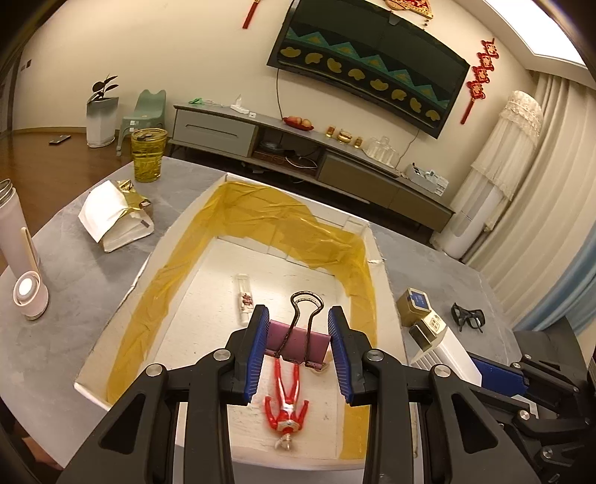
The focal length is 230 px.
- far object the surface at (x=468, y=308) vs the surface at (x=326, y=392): The surface at (x=468, y=308)
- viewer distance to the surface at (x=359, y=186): 1.49 m
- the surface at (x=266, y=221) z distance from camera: 0.34 m
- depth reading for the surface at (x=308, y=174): 1.51 m
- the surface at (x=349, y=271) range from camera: 0.34 m
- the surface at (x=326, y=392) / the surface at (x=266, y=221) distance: 0.25 m
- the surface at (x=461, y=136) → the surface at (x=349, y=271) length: 2.04 m
